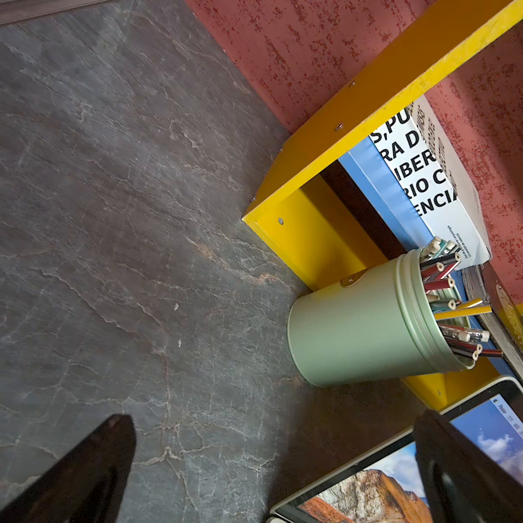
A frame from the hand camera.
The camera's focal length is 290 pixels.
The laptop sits 17 centimeters from the gripper's fingertips.
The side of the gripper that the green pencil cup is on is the right.
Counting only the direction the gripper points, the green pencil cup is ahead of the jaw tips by 15 centimeters.
